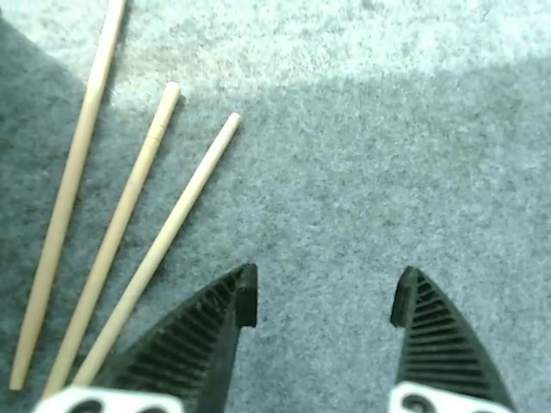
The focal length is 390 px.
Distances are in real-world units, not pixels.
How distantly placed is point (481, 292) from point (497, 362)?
1.13 inches

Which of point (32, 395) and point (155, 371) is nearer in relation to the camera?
point (155, 371)

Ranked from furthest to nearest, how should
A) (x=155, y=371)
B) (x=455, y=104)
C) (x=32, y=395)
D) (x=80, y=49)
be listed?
1. (x=455, y=104)
2. (x=80, y=49)
3. (x=32, y=395)
4. (x=155, y=371)

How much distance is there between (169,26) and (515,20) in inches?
7.05

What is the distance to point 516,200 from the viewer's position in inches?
7.10

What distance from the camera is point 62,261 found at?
14.2cm

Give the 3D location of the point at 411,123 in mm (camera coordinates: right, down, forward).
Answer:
(60, -39, 180)

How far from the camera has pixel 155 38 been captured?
0.169 meters

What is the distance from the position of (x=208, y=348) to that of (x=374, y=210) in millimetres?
99

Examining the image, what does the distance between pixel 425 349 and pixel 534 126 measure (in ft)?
0.511

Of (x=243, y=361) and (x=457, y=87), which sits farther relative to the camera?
(x=457, y=87)

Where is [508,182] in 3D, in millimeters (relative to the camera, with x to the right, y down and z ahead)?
(106, -12, 182)

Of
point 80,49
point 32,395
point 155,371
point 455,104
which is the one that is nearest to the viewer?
point 155,371

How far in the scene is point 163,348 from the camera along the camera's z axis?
89mm

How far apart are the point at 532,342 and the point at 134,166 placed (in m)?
0.180

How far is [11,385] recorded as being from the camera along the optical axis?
0.418 feet

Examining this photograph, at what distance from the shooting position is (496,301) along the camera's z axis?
0.167m

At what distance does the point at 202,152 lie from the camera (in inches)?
6.29

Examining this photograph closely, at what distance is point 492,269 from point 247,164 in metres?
0.115

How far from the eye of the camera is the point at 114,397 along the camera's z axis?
0.238 ft

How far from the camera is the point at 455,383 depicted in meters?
0.080

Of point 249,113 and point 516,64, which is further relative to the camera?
point 516,64

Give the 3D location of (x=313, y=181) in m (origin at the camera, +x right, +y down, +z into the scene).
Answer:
(0.014, -0.011, 0.165)
